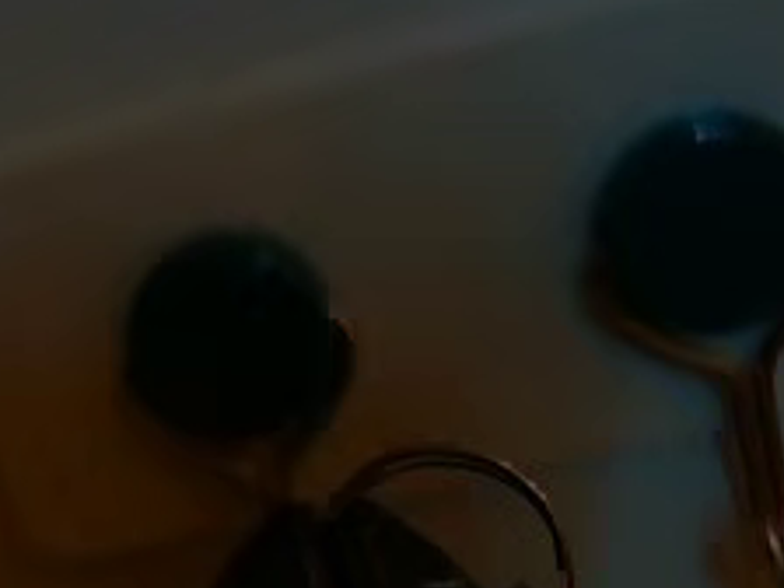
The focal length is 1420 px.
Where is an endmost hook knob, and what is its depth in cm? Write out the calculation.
Position in the image: (236, 327)
Edge pixels: (124, 337), (348, 337)
Size in the image = 348 - 124 = 224 px
Physical size ~ 2.1 cm
Distance = focal length * physical size / size in the image = 1420 * 2.1 / 224 = 13.3 cm
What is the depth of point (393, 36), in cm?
13.7
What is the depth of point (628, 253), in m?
0.132
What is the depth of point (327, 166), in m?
0.137
